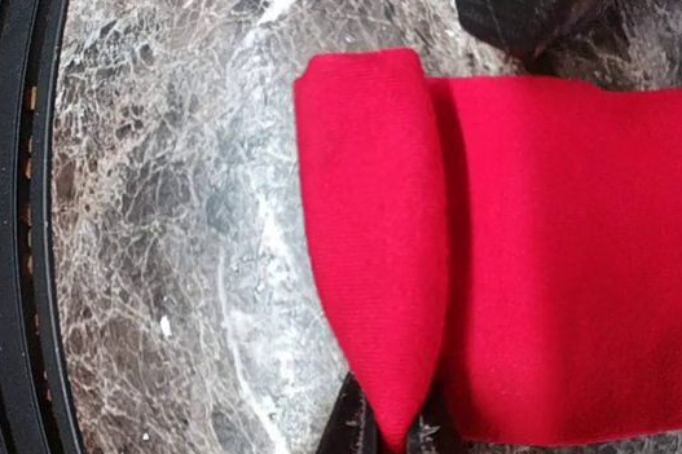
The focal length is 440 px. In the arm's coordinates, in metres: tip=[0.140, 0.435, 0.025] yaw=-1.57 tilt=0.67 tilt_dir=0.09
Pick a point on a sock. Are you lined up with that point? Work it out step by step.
Sock: at (608, 276)
Going straight down, the gripper lands at: (397, 374)
Error right in the image: about 0.045 m
Error up in the image: about 0.022 m
Image right, in the arm's axes = (cos(yaw), sin(yaw)) = (cos(-1.57), sin(-1.57)) = (0.001, -1.000)
Image up, in the arm's axes = (-sin(yaw), cos(yaw)) = (1.000, 0.001)
Move = error right * image right + error up * image up = 0.045 * (0.001, -1.000) + 0.022 * (1.000, 0.001) = (0.022, -0.045) m
New position = tip + move = (0.140, 0.435) + (0.022, -0.045) = (0.162, 0.390) m
Length of the move = sqrt(0.022^2 + (-0.045)^2) = 0.050 m
Lined up (within 0.02 m)? 0.050 >= 0.02, so no
